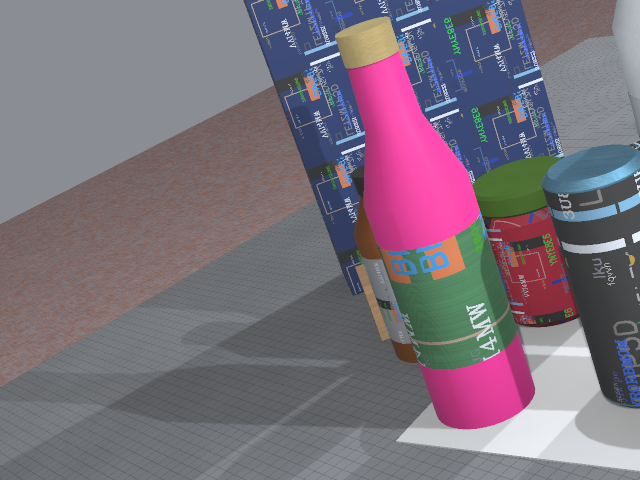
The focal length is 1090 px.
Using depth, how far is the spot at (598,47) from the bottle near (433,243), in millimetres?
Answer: 805 mm
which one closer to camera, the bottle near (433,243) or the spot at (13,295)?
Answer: the bottle near (433,243)
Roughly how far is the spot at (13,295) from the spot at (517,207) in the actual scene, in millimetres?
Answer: 3475 mm
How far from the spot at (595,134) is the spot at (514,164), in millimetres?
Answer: 328 mm
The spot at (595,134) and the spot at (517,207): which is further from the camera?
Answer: the spot at (595,134)
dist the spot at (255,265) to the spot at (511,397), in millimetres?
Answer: 426 mm
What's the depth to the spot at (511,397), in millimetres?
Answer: 613 mm
